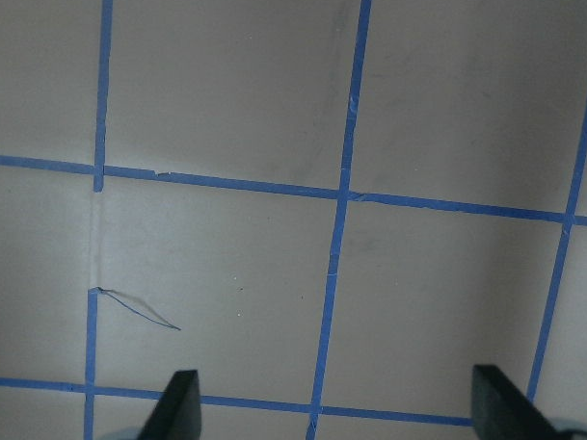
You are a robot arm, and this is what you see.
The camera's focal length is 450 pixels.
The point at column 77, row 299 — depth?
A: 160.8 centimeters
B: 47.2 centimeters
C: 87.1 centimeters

B

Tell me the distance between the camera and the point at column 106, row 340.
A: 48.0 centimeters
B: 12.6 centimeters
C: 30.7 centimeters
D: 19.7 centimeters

A

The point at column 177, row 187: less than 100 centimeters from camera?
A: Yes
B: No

A

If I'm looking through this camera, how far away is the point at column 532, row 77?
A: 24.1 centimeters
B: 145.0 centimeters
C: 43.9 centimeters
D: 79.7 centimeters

C

